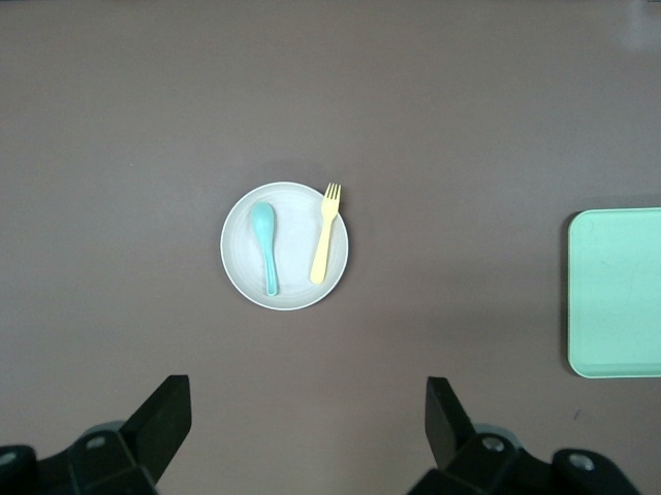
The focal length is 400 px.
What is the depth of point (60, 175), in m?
0.644
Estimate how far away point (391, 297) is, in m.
0.637
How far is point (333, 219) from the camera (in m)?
0.613
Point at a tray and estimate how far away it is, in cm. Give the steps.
Pixel: (615, 293)
Edge pixels: (614, 209), (614, 377)
Apparent size = 377 − 209 = 168 px
Real size ≈ 26.5 cm
Distance = focal length × real size / apparent size = 400 × 26.5 / 168 = 63.1 cm
